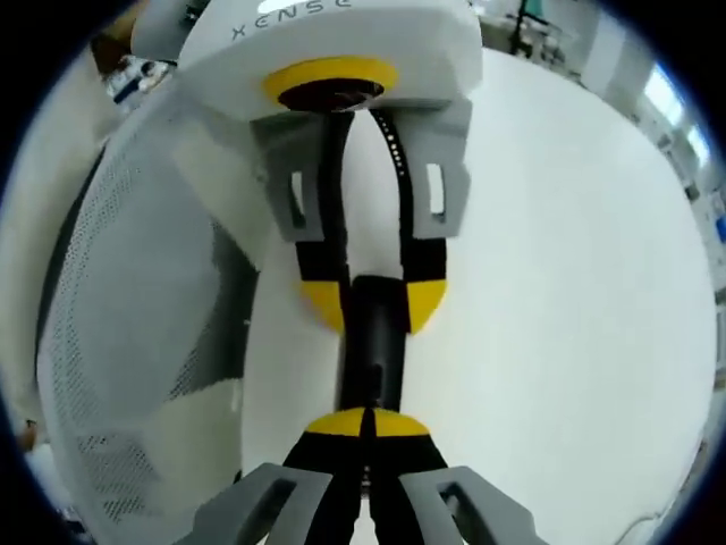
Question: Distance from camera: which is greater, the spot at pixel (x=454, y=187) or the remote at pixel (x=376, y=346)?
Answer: The remote at pixel (x=376, y=346)

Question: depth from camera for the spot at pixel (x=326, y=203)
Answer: About 10.7 cm

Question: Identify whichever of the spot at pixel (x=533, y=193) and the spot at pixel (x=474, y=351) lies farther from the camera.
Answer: The spot at pixel (x=533, y=193)

